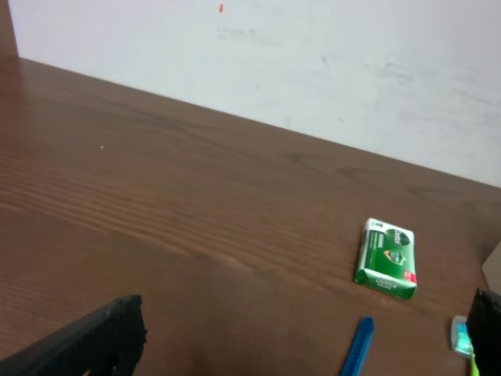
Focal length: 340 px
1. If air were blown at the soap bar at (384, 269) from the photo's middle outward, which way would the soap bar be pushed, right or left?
right
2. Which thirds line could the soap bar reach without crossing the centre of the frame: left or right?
right
